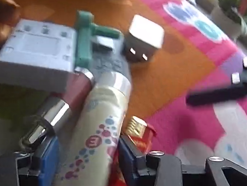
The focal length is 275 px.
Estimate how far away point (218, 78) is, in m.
0.289
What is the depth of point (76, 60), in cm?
19.9
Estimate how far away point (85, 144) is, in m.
0.134
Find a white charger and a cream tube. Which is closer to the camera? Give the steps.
White charger: at (34, 55), depth ≈ 17.5 cm
Cream tube: at (94, 126), depth ≈ 14.4 cm
Depths: 14.4 < 17.5
Answer: cream tube
